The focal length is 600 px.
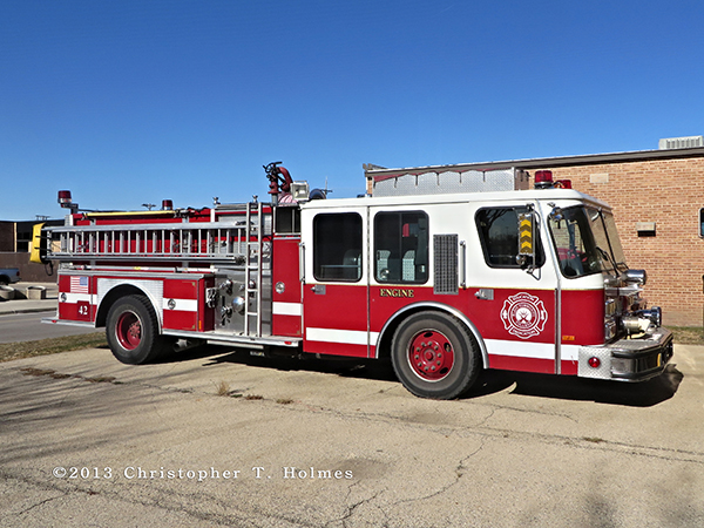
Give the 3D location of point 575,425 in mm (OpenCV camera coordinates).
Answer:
(2020, 1458, 5418)

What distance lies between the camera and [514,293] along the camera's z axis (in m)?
5.95

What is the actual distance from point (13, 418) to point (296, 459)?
3.02 meters

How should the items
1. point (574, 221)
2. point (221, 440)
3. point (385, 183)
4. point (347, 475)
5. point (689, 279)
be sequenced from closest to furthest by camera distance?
point (347, 475)
point (221, 440)
point (574, 221)
point (385, 183)
point (689, 279)

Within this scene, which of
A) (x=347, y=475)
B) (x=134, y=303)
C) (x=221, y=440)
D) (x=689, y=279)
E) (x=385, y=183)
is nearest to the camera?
(x=347, y=475)

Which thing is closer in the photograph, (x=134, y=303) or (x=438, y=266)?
(x=438, y=266)

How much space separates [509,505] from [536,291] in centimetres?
260

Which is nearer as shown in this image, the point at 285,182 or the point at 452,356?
the point at 452,356

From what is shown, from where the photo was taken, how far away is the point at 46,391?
6.84 metres

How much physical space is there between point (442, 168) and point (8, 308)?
14.9 metres

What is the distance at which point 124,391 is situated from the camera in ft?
22.3

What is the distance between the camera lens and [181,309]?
809cm

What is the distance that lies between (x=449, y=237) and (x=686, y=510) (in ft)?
11.1

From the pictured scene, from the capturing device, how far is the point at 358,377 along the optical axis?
7.63 m

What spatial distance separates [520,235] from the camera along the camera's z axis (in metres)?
5.79

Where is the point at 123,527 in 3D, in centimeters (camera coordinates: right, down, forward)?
(-130, 150, 341)

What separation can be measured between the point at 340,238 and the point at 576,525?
4.17 metres

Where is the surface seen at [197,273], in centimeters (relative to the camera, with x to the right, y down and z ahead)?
(-205, 13, 797)

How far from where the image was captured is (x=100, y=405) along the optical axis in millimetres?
6148

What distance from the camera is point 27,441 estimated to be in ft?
16.3

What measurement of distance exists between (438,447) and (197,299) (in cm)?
428

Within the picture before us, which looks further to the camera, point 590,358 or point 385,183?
point 385,183

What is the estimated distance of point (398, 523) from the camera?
3445 mm
